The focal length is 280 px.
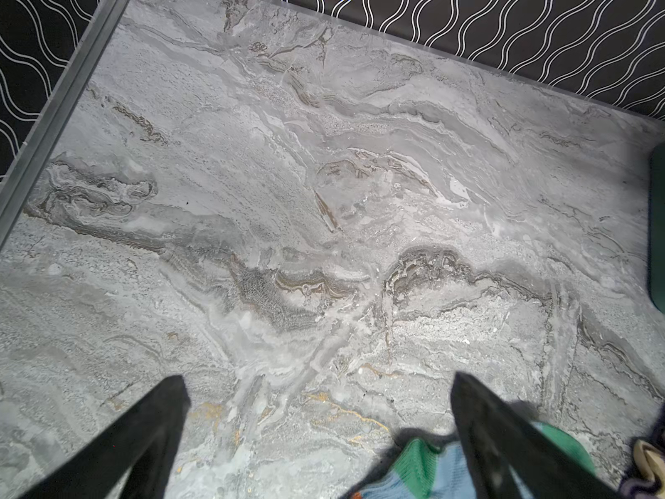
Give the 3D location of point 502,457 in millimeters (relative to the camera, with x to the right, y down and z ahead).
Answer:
(44, 50, 77)

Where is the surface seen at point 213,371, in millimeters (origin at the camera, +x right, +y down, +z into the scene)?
(-109, 103, 256)

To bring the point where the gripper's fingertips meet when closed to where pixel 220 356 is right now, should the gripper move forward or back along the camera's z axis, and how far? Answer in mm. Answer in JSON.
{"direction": "forward", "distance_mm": 163}

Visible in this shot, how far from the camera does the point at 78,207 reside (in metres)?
0.262

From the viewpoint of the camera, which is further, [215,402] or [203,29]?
[203,29]

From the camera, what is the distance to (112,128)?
0.289 m

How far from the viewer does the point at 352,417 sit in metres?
0.274

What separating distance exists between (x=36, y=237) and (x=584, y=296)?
615 millimetres

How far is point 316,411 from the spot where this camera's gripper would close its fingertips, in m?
0.197

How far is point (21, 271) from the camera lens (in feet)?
0.783

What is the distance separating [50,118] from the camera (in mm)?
294

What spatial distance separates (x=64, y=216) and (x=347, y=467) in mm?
344

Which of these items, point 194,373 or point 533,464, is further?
point 194,373

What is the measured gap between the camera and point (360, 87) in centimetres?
38.3

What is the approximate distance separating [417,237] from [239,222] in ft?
0.682

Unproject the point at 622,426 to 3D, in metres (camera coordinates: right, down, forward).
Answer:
(0.326, 0.185, 0.339)

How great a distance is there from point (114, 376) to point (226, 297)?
107 millimetres

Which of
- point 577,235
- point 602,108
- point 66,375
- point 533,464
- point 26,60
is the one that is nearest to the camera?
point 533,464

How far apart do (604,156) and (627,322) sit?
0.814ft

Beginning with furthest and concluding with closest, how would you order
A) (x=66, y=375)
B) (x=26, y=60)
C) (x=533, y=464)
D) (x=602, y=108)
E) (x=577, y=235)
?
(x=602, y=108), (x=577, y=235), (x=26, y=60), (x=66, y=375), (x=533, y=464)

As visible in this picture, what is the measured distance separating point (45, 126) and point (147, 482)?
39.2 centimetres

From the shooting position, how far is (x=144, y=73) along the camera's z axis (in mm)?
314

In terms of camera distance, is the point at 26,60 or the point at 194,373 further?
the point at 26,60

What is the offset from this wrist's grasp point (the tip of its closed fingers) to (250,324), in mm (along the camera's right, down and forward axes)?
(-75, 21, 177)

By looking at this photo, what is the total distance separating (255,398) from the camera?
258 millimetres

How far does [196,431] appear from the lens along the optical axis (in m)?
0.242

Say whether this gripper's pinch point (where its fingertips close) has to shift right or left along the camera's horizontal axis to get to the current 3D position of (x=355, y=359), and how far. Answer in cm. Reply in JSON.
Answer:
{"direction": "right", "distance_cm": 2.7}
